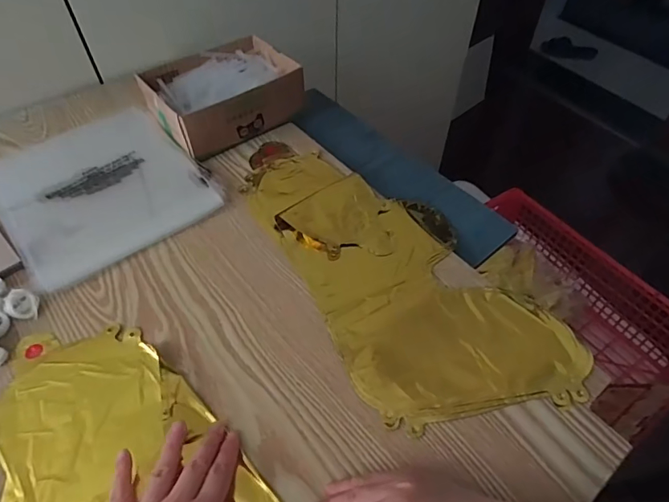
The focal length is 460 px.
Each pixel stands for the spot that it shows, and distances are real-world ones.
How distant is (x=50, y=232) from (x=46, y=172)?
112mm

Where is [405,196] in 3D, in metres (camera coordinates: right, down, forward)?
(0.089, -0.068, 0.568)

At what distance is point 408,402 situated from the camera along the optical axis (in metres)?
0.401

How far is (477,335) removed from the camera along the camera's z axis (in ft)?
1.441

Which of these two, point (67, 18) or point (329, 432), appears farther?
point (67, 18)

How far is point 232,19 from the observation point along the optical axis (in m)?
0.990

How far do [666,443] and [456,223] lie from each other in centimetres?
72.4

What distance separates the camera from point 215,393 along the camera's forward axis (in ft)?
1.342

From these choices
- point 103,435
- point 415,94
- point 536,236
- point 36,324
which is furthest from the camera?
point 415,94

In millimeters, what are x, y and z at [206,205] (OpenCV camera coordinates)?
(-151, -54, 546)

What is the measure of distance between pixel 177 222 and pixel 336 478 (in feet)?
1.086

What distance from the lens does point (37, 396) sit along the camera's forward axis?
40.7cm

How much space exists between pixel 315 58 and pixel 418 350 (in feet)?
2.571

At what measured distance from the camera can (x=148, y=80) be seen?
61.4 cm

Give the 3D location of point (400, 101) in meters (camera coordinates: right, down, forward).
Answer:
(0.241, -0.540, 1.648)

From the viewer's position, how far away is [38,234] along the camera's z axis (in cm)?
51.2

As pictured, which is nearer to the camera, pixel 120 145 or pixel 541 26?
pixel 120 145

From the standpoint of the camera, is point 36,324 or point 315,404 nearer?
point 315,404

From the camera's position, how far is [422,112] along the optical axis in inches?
62.60

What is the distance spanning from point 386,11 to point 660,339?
49.73 inches

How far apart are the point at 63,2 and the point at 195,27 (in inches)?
15.37

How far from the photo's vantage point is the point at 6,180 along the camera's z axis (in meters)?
0.565

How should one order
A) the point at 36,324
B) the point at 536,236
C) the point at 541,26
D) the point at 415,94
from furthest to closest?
1. the point at 541,26
2. the point at 415,94
3. the point at 536,236
4. the point at 36,324
